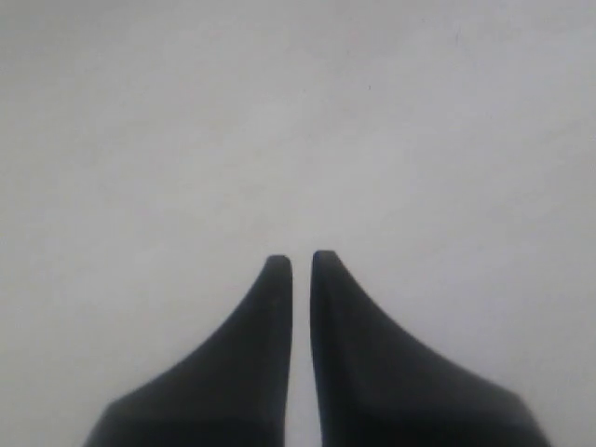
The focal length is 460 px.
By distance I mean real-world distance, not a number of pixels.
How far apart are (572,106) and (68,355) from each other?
0.461m

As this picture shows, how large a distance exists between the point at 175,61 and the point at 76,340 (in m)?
0.266

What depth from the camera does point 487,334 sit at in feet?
1.108

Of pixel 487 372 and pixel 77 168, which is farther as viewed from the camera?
pixel 77 168

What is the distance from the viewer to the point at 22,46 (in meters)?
0.473

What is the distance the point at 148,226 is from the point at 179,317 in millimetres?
85

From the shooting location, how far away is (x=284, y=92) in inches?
15.79

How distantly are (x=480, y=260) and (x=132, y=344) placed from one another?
0.293 meters

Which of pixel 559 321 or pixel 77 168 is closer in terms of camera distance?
pixel 559 321

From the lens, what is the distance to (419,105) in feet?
1.224

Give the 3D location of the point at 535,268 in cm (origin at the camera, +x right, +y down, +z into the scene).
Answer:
(17.4, 4.8, 33.6)

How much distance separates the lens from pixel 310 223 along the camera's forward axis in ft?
1.249

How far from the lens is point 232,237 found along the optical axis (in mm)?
394

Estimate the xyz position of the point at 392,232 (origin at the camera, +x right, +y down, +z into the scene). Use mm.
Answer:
(76, 23, 364)

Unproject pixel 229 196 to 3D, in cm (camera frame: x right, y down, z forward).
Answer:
(-5.8, -0.6, 40.0)

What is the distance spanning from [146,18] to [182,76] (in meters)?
0.074

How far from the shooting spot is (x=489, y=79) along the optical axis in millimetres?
365

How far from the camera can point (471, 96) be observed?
0.366 m

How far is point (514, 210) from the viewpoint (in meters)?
0.345

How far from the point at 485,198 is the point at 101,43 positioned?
38.1 centimetres
